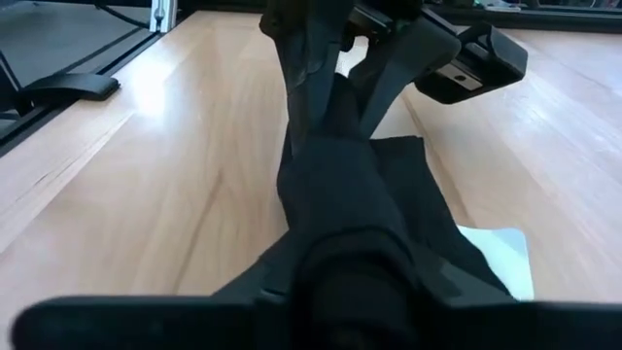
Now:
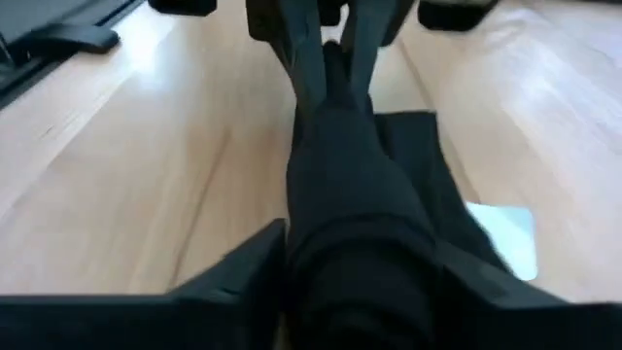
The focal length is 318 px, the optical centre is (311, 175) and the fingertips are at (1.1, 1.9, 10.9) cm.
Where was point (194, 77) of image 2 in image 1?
[190, 120]
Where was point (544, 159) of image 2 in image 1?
[545, 189]
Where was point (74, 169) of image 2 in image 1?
[64, 217]
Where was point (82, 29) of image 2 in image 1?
[83, 78]
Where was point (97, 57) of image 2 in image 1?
[96, 104]
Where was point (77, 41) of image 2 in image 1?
[78, 89]
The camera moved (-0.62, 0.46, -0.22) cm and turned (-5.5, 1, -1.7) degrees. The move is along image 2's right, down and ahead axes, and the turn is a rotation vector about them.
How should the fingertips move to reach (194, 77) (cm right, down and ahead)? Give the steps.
Match in image 1: (190, 120)
Lens distortion: small
Without the rotation = (190, 120) rotated by (5.5, -1, 1.7) degrees = (183, 84)
Parallax in x = 183 - 194 = -11 px
Pixels from centre = 183 - 311 = -128 px
Depth = (focal length * move right - pixels from centre * move ahead) / parallax = (318 * (-0.62) - (-128) * (-0.22)) / (-11) = (-197.16 - 28.16) / (-11) = -225.32 / (-11) = 20.5 cm
Right of the camera = (x - centre x) * depth / focal length = (194 - 311) * 20.5 / 318 = -7.5 cm
Down from the camera = (y - centre y) * depth / focal length = (77 - 175) * 20.5 / 318 = -6.3 cm
From the fingertips = (right, down, depth) - fingertips = (-7.5, -6.3, 20.5) - (1.1, 1.9, 10.9) = (-8.6, -8.2, 9.6) cm
If I closed now, would that point be between the fingertips? no
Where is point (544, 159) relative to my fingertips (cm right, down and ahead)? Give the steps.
Match in image 1: (545, 189)
Lens distortion: small
Without the rotation = (545, 189) rotated by (5.5, -1, 1.7) degrees = (536, 165)
Parallax in x = 536 - 544 = -8 px, too small to triangulate
Estimated depth ~ 18.0 cm
Right of the camera ~ 13.4 cm
Down from the camera ~ -0.9 cm
From the fingertips = (right, down, depth) - fingertips = (13.4, -0.9, 18.0) - (1.1, 1.9, 10.9) = (12.3, -2.8, 7.1) cm
If I closed now, would that point be between the fingertips? no
